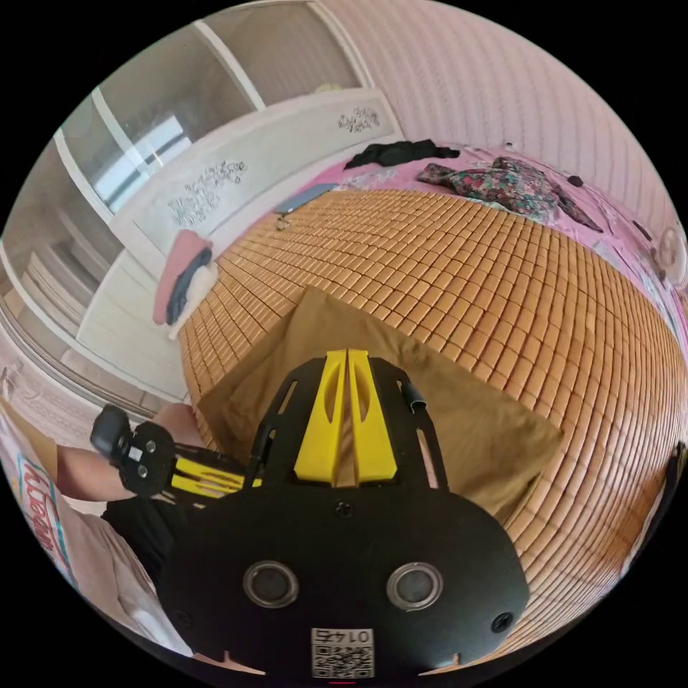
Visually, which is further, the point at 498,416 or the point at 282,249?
the point at 282,249

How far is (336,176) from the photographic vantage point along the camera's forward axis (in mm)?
822

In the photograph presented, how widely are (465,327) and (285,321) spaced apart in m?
0.295

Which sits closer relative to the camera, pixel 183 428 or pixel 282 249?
pixel 183 428

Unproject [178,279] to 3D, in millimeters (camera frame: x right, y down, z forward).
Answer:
(-530, -233, 502)

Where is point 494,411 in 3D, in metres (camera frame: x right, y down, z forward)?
(0.168, 0.067, 0.180)

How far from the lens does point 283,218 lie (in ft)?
2.220

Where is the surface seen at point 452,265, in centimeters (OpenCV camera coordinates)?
(18.8, -14.6, 29.6)

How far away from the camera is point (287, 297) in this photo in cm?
39.9

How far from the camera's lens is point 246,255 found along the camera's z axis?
24.55 inches

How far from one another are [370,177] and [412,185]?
0.291m

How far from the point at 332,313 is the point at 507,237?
39.4cm

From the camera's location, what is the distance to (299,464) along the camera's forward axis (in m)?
0.060

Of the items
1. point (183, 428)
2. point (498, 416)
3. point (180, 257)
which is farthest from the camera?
point (180, 257)

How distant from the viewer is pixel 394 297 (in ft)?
0.998

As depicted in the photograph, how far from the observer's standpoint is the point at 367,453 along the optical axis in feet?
0.207

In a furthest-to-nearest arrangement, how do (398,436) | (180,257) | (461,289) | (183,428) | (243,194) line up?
(243,194)
(180,257)
(183,428)
(461,289)
(398,436)

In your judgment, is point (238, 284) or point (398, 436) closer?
point (398, 436)

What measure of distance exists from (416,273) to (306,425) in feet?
1.048

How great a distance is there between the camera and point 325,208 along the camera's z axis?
0.598 m

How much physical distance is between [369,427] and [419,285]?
0.287 metres

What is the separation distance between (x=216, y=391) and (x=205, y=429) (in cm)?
7.5

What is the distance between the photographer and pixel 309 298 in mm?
366
